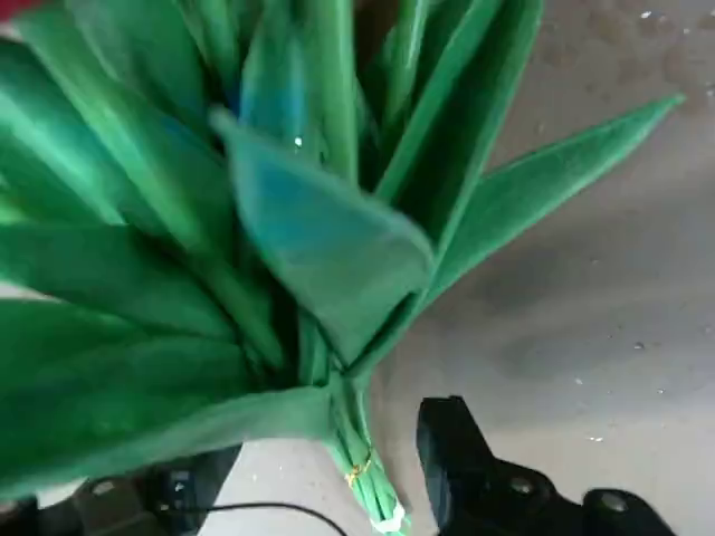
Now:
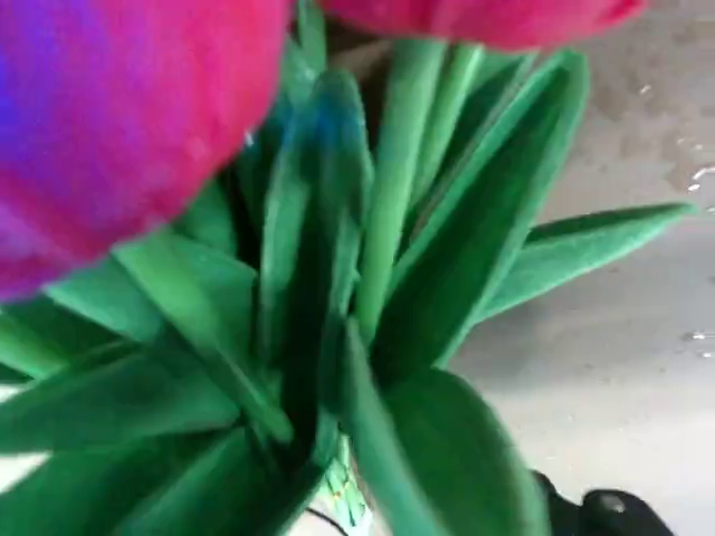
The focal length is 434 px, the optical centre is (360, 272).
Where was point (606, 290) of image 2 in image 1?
[625, 235]
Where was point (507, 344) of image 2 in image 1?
[528, 302]
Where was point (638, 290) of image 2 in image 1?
[659, 233]
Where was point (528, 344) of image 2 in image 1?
[551, 301]
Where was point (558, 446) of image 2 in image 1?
[596, 425]
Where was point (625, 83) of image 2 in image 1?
[615, 1]
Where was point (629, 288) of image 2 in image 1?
[649, 231]
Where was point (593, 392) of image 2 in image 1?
[627, 358]
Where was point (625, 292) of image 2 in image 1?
[645, 235]
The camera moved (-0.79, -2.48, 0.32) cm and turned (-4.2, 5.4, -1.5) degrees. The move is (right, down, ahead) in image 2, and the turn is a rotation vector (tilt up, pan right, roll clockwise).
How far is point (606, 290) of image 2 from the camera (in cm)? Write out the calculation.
In image 1: (625, 235)
Lens distortion: small
Without the rotation = (625, 235) rotated by (4.2, -5.4, 1.5) degrees = (575, 212)
Parallax in y = 212 - 290 = -78 px
Pixels from centre = 212 - 272 = -60 px
Depth = (focal length × move down - pixels from centre × move ahead) / parallax = (434 × (-2.48) - (-60) × 0.32) / (-78) = (-1076.32 - (-19.2)) / (-78) = -1057.12 / (-78) = 13.6 cm
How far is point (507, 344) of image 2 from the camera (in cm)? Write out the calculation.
In image 1: (528, 302)
Lens distortion: small
Without the rotation = (528, 302) rotated by (4.2, -5.4, 1.5) degrees = (482, 273)
Parallax in y = 273 - 344 = -71 px
Pixels from centre = 273 - 272 = 1 px
Depth = (focal length × move down - pixels from centre × move ahead) / parallax = (434 × (-2.48) - 1 × 0.32) / (-71) = (-1076.32 - 0.32) / (-71) = -1076.64 / (-71) = 15.2 cm
